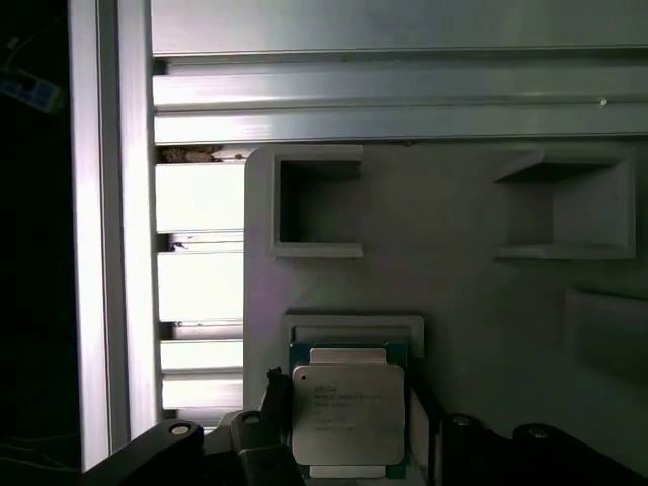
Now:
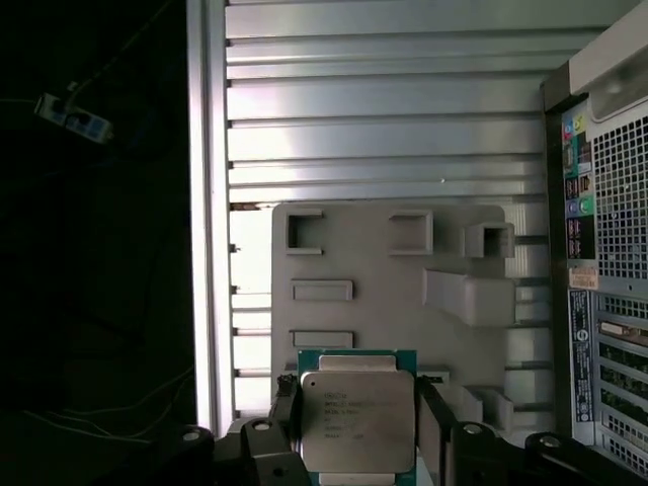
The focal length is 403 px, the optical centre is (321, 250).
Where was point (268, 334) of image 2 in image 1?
hidden
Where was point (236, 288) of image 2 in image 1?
[172, 325]
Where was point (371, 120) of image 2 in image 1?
out of view
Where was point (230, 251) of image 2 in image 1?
[159, 248]
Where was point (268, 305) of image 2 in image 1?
[239, 361]
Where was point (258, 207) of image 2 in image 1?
[217, 157]
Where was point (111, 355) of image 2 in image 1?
[65, 372]
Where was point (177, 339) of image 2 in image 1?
hidden
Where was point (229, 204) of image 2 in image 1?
[156, 148]
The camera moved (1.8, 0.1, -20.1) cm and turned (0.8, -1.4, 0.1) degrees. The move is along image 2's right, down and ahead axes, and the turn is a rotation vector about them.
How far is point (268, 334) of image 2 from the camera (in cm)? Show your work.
Same point in image 1: hidden, so can't triangulate
Depth ~ 38.2 cm
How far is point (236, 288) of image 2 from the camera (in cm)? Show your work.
Same point in image 1: (172, 325)
Lens distortion: small
Corrected for the turn = (172, 325) rotated by (-0.8, 1.4, -0.1) degrees = (183, 330)
Parallax in x = 183 - 236 = -53 px
Pixels from centre = 183 - 321 = -138 px
Depth = (focal length * move right - pixels from centre * move ahead) / parallax = (403 * 1.8 - (-138) * (-20.1)) / (-53) = (725.4 - 2773.8) / (-53) = -2048.4 / (-53) = 38.6 cm
